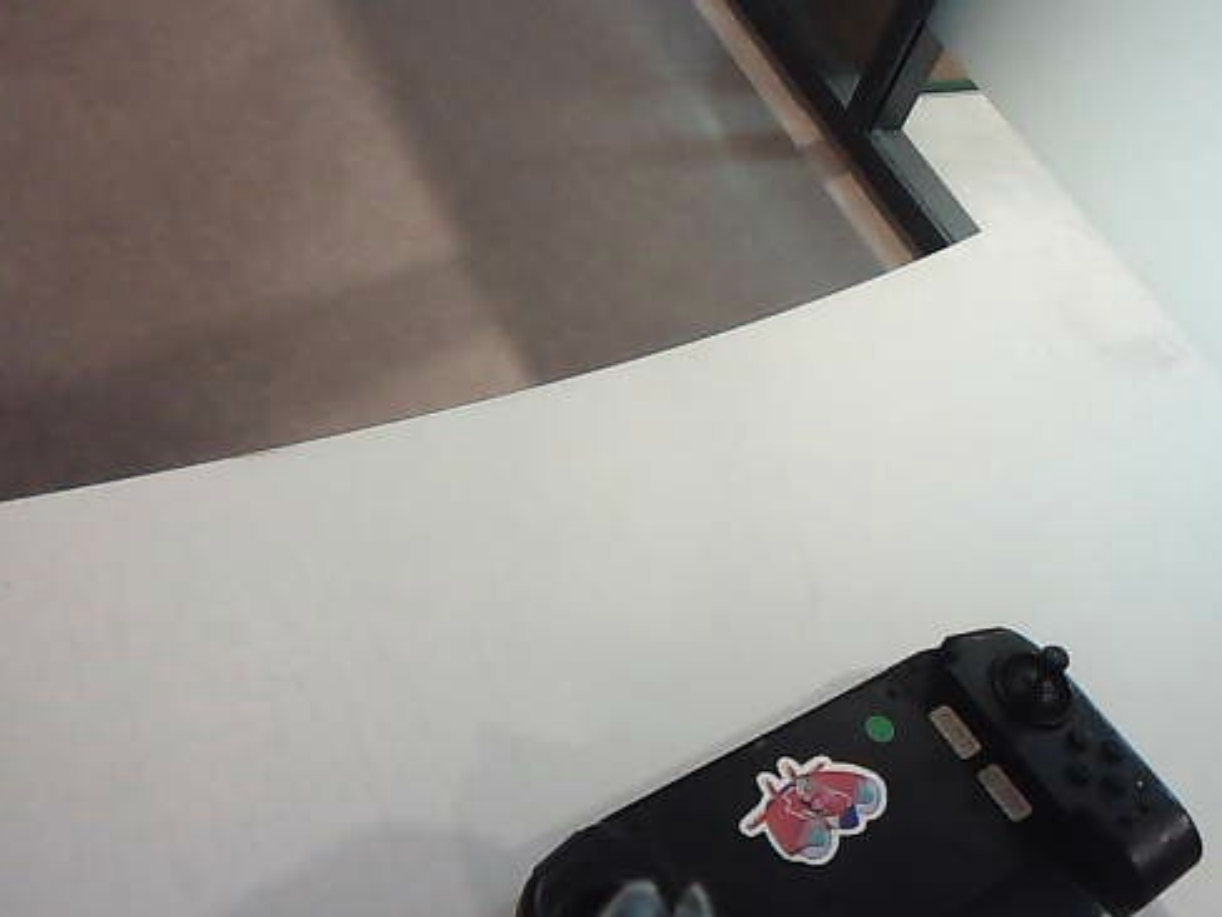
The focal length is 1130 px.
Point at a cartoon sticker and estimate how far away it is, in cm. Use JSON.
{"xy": [820, 800], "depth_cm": 36.7}
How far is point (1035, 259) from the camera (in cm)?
61.2
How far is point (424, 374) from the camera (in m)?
1.31
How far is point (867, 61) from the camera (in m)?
1.77
